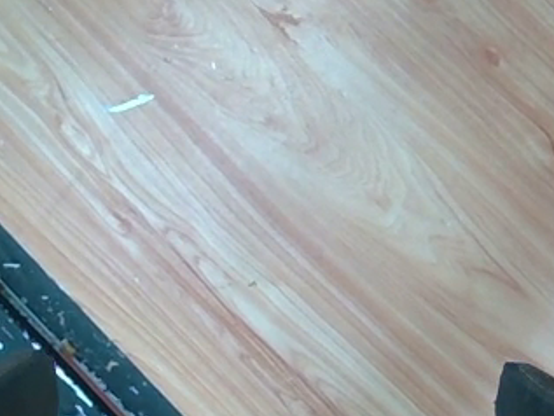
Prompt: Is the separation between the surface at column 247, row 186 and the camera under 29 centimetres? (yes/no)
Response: No.

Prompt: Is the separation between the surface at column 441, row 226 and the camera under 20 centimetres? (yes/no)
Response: No.

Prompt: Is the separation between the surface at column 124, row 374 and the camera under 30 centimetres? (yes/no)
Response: No.

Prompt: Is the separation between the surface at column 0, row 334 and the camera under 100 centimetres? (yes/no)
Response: Yes.

